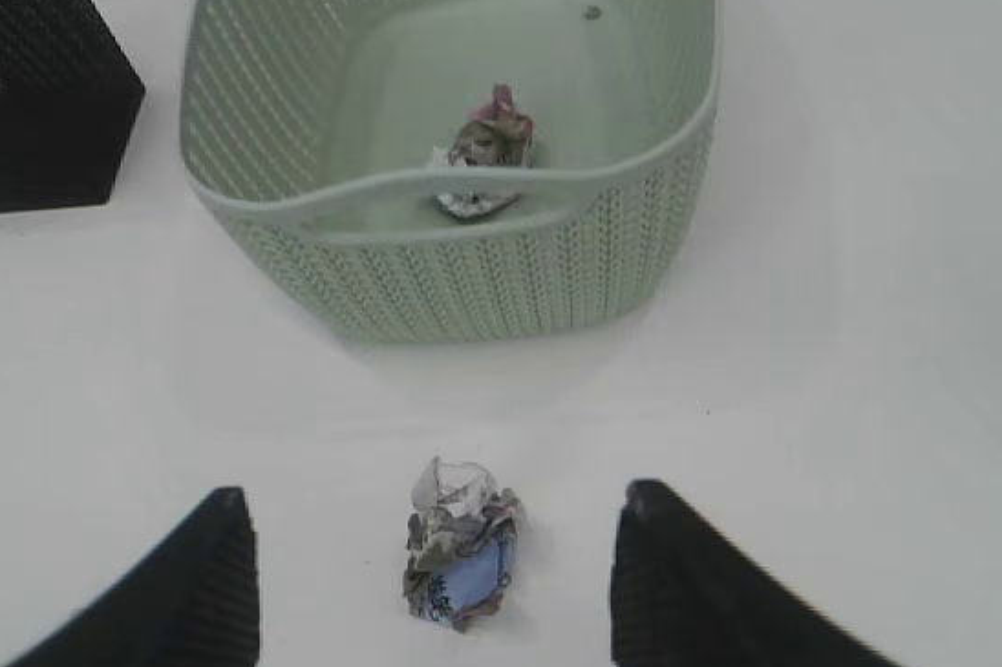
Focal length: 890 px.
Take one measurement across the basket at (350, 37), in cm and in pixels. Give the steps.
Real span ≈ 14.6 cm
Opposite edges: (181, 129), (712, 129)
Apparent span = 712 - 181 = 531 px
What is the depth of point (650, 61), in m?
0.342
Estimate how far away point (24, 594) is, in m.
0.286
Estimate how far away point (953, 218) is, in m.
0.292
